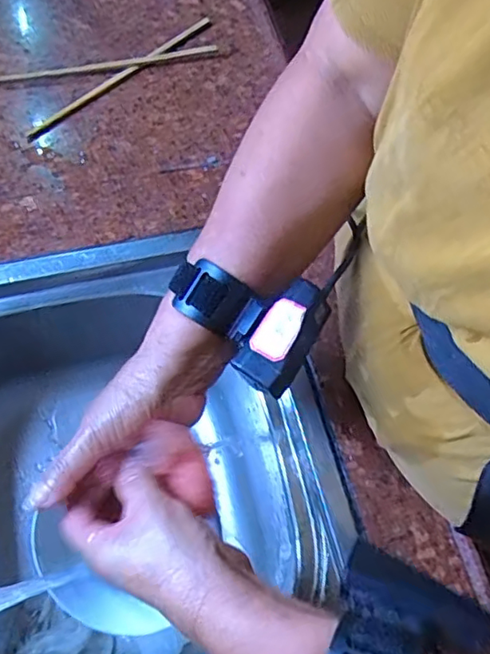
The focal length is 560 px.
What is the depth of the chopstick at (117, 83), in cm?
56.6
